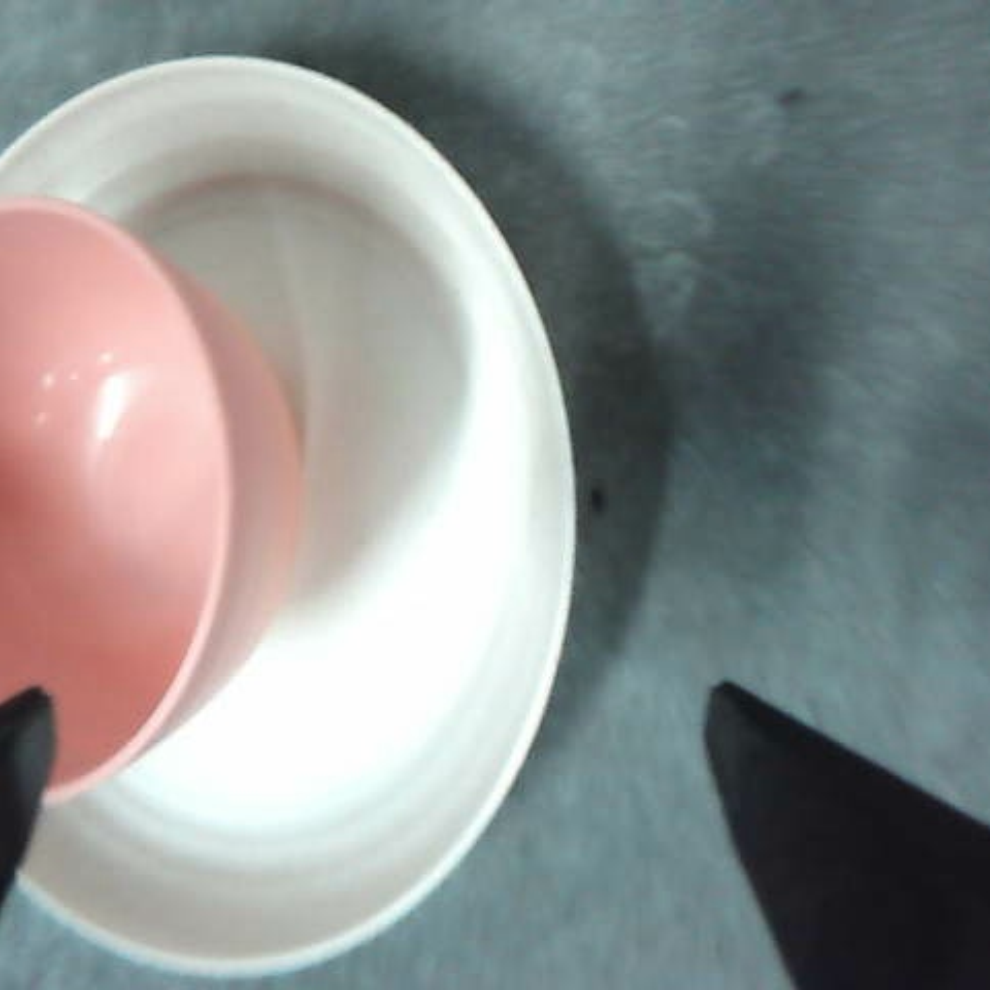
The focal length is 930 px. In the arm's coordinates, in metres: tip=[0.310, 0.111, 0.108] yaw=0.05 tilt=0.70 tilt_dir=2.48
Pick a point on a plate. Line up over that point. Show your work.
Plate: pixel (289, 823)
Spot straight below the gripper: (542, 672)
Gap right in the picture ≈ -0.068 m
Gap up in the picture ≈ -0.042 m
Picture right, in the arm's axes = (cos(yaw), sin(yaw)) = (cos(0.05), sin(0.05)) = (0.999, 0.050)
Picture up, in the arm's axes = (-sin(yaw), cos(yaw)) = (-0.050, 0.999)
Move = gap right * picture right + gap up * picture up = -0.068 * (0.999, 0.050) + (-0.042) * (-0.050, 0.999) = (-0.066, -0.045) m
New position = tip + move = (0.310, 0.111) + (-0.066, -0.045) = (0.244, 0.066) m
Length of the move = sqrt((-0.066)^2 + (-0.045)^2) = 0.080 m
Lined up already (within 0.02 m)? 0.080 >= 0.02, so no
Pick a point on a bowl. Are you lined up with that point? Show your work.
Bowl: pixel (60, 469)
Spot straight below the gripper: (542, 672)
Gap right in the picture ≈ -0.138 m
Gap up in the picture ≈ 0.042 m
Picture right, in the arm's axes = (cos(yaw), sin(yaw)) = (cos(0.05), sin(0.05)) = (0.999, 0.050)
Picture up, in the arm's axes = (-sin(yaw), cos(yaw)) = (-0.050, 0.999)
Move = gap right * picture right + gap up * picture up = -0.138 * (0.999, 0.050) + 0.042 * (-0.050, 0.999) = (-0.140, 0.035) m
New position = tip + move = (0.310, 0.111) + (-0.140, 0.035) = (0.170, 0.146) m
Length of the move = sqrt((-0.140)^2 + 0.035^2) = 0.144 m
Lined up (within 0.02 m)? 0.144 >= 0.02, so no
